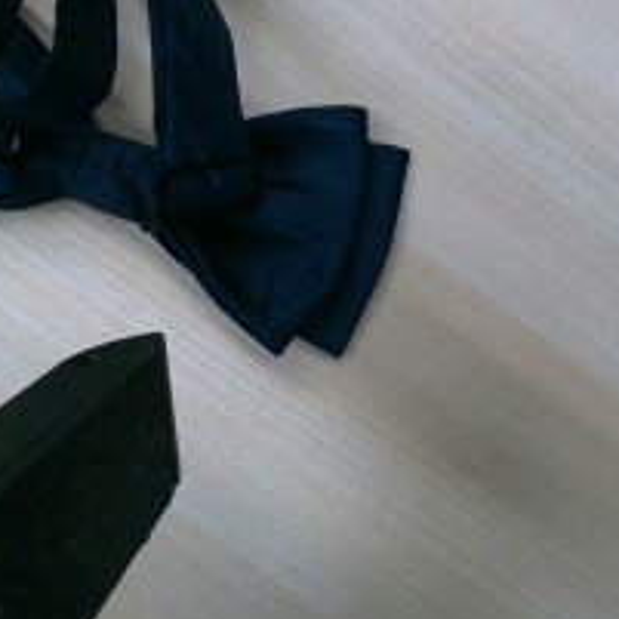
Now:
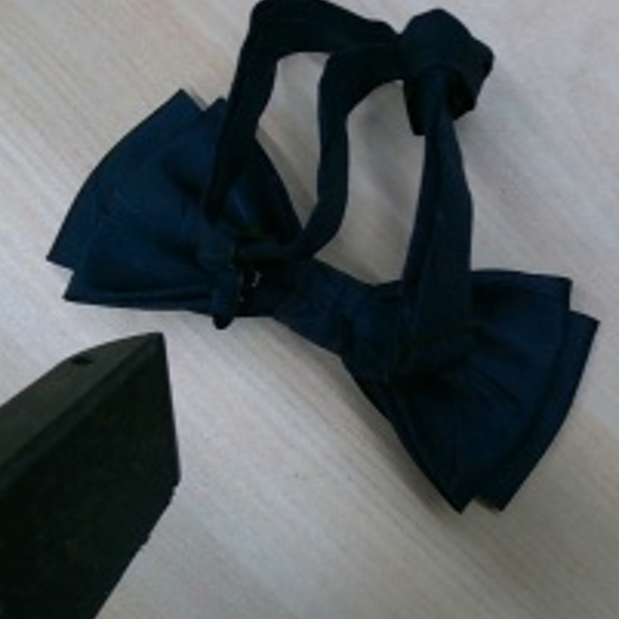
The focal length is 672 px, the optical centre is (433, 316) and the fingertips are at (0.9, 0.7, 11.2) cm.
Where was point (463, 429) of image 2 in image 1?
[275, 276]
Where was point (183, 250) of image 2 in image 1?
out of view
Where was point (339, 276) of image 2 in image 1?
[121, 142]
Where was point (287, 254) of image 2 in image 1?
[51, 118]
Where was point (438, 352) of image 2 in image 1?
[210, 187]
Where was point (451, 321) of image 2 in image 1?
[215, 152]
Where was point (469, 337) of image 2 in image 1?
[247, 170]
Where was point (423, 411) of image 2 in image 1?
[227, 262]
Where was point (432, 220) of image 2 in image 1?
[166, 47]
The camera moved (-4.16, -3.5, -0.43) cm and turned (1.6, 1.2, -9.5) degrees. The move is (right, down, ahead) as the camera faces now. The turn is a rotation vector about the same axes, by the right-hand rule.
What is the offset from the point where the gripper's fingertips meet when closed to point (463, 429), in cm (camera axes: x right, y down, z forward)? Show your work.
Match in image 1: (275, 276)
Lens distortion: small
With the camera's turn undone = (275, 276) rotated by (-1.6, -1.2, 9.5) degrees = (268, 268)
Disparity in x = 268 - 463 = -195 px
Pixels from centre = 268 - 433 = -165 px
Depth = (focal length × move right - pixels from centre × move ahead) / disparity = (672 × (-4.16) - (-165) × (-0.43)) / (-195) = (-2795.52 - 70.95) / (-195) = -2866.47 / (-195) = 14.7 cm
Right of the camera = (x - centre x) × depth / focal length = (463 - 433) × 14.7 / 672 = 0.7 cm
Down from the camera = (y - centre y) × depth / focal length = (429 - 316) × 14.7 / 672 = 2.5 cm
Offset = (right, down, depth) - fingertips = (0.7, 2.5, 14.7) - (0.9, 0.7, 11.2) = (-0.2, 1.8, 3.5) cm
Between the fingers? no
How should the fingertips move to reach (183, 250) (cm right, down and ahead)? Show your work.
Match in image 1: out of view, so can't triangulate
Estimated depth ≈ 14.1 cm
Right of the camera = (x - centre x) × depth / focal length = (183 - 433) × 14.1 / 672 = -5.2 cm
Down from the camera = (y - centre y) × depth / focal length = (250 - 316) × 14.1 / 672 = -1.4 cm
Offset = (right, down, depth) - fingertips = (-5.2, -1.4, 14.1) - (0.9, 0.7, 11.2) = (-6.1, -2.1, 2.9) cm
Between the fingers? no
